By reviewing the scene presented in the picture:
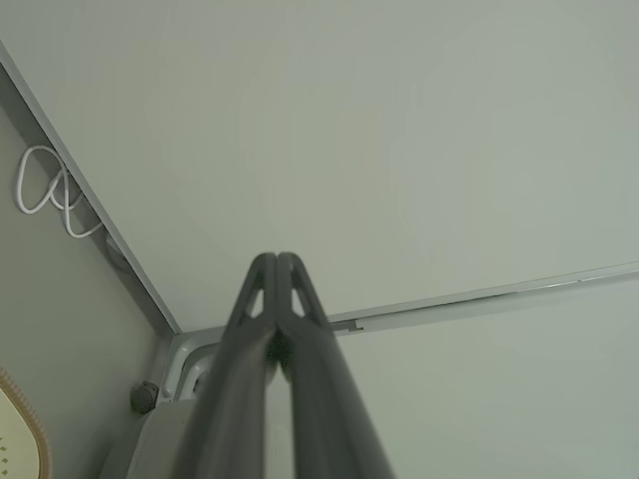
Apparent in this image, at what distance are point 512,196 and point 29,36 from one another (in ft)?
2.78

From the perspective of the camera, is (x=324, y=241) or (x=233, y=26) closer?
(x=233, y=26)

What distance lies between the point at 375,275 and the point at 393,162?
10.03 inches

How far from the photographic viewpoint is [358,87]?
62.7 centimetres

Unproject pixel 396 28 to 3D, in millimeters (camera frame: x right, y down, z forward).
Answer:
(113, -309, 583)

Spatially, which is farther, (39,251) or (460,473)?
(460,473)

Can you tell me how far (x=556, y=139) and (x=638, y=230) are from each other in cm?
29.0

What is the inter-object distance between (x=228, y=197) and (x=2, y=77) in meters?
0.45

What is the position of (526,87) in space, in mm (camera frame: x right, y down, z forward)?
(325, -240, 641)

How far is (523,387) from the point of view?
1.07 m

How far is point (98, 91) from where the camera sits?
0.60m

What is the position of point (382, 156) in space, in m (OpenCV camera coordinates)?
(0.109, -0.144, 0.696)

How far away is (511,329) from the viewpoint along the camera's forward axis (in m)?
0.94

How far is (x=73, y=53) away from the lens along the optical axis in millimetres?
569

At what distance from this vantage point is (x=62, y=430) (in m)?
0.61

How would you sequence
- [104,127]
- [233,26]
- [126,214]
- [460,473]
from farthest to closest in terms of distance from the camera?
[460,473]
[126,214]
[104,127]
[233,26]

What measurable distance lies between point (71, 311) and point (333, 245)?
0.51 metres

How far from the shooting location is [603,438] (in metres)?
1.22

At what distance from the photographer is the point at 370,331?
3.089 feet

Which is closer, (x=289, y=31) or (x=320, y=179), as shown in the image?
(x=289, y=31)

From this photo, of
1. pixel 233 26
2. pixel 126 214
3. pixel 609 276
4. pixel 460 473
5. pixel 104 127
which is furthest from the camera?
pixel 460 473

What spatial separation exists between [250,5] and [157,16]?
0.450 feet

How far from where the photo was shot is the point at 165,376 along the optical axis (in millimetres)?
909
